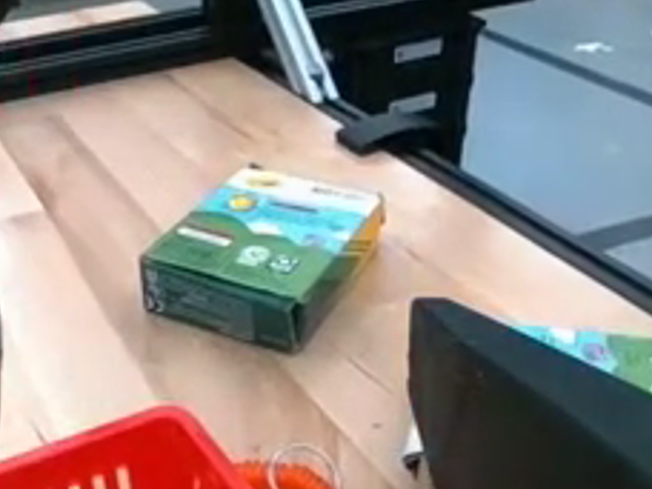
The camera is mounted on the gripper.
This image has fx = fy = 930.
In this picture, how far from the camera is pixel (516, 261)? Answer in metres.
0.448
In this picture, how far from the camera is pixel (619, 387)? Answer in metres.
0.087
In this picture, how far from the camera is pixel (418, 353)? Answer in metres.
0.110
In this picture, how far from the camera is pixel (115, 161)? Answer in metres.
0.527
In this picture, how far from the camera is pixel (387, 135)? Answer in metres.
0.548
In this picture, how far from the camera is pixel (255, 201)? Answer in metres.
0.431
